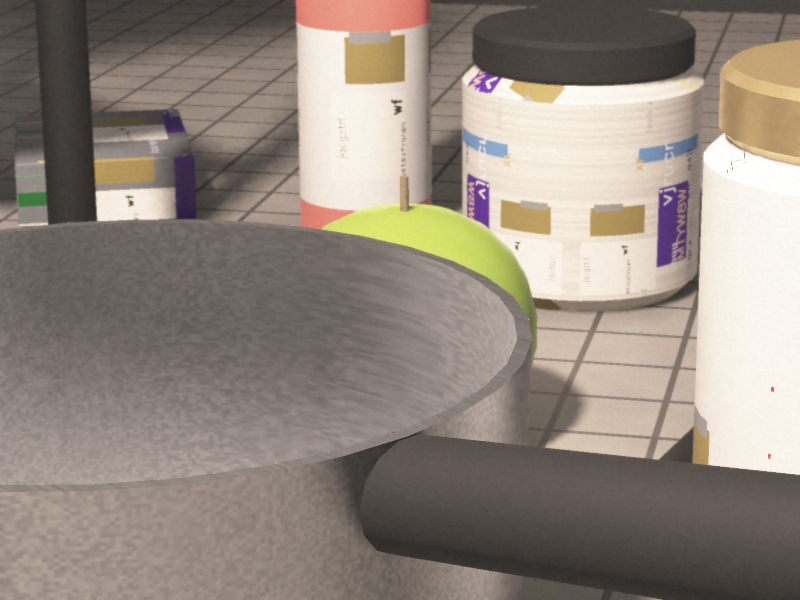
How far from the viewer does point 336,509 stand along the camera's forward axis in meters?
0.37

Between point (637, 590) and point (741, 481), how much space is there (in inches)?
1.05

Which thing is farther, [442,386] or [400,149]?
[400,149]

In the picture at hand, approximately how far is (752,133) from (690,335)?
1.013ft

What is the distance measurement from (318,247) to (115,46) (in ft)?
2.48

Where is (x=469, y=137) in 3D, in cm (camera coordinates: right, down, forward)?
(2.5, -5.8, 75.7)

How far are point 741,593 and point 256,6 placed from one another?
3.542 ft

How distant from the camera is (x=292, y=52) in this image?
1.21 m

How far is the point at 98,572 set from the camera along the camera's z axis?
358 mm

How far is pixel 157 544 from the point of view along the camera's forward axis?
14.09 inches

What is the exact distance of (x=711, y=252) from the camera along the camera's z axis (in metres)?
0.44

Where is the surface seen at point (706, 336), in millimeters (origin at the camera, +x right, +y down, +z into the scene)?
(64, 8, 445)

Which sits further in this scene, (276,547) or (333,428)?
(333,428)

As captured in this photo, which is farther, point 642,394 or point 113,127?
point 113,127

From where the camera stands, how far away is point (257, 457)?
0.52 metres

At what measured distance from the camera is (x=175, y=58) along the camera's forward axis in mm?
1198

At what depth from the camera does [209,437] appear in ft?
1.73
